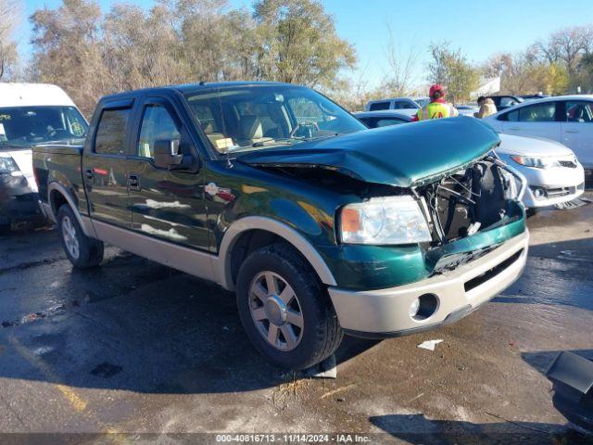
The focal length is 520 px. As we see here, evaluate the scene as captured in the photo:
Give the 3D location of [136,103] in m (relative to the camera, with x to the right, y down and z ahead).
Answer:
(-1.42, -1.06, 4.59)

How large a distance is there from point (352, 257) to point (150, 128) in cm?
244

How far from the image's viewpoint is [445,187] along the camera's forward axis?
11.5ft

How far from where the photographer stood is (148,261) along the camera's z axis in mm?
6262

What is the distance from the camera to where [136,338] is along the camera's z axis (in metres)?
4.13

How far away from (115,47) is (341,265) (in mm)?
26712

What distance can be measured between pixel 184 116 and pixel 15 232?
20.1ft

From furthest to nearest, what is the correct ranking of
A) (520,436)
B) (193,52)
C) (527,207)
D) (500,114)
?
(193,52), (500,114), (527,207), (520,436)

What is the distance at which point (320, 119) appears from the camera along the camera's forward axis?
456 cm

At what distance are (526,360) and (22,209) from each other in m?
7.32

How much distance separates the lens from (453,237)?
12.0 ft

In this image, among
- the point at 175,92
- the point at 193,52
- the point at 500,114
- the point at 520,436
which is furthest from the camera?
the point at 193,52

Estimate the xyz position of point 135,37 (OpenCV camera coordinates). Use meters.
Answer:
(-8.22, -9.46, 26.36)

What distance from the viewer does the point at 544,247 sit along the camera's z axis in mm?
5988

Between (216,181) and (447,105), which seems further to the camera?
(447,105)

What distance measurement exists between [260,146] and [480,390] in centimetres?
229

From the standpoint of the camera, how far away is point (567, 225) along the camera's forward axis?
6.89m

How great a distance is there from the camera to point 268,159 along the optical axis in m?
3.34

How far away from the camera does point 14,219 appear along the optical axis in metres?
8.00

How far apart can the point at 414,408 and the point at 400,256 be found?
91 cm

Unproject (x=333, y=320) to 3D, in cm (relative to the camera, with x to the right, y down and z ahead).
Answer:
(22, 59, 312)

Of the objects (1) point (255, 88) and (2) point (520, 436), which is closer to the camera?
(2) point (520, 436)

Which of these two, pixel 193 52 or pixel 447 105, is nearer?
pixel 447 105
